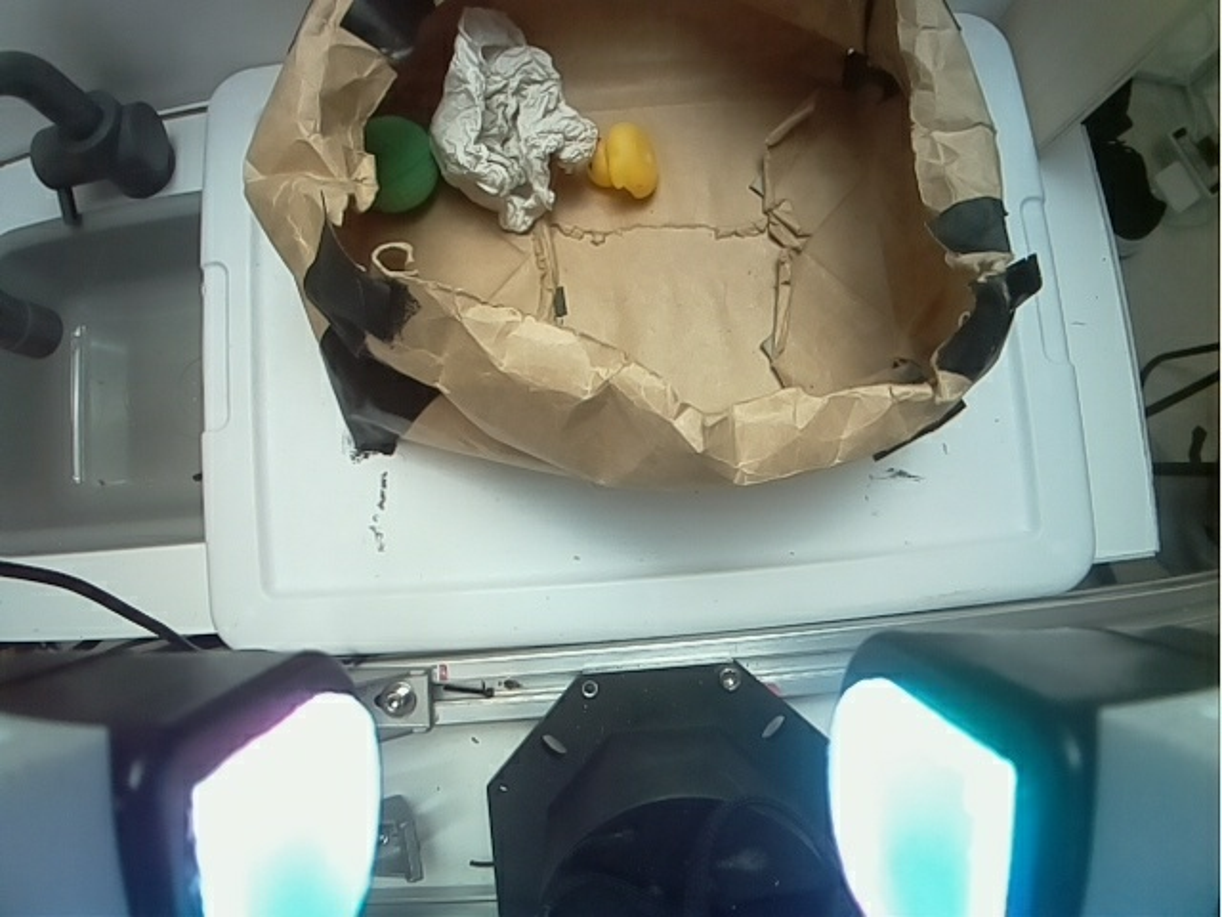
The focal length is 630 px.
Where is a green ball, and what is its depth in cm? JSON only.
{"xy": [398, 165], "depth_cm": 28.0}
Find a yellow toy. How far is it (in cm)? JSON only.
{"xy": [623, 161], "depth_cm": 28.4}
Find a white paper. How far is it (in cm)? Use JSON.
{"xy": [499, 117], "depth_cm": 27.0}
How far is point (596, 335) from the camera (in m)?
0.294
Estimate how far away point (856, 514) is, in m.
0.281
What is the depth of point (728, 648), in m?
0.277
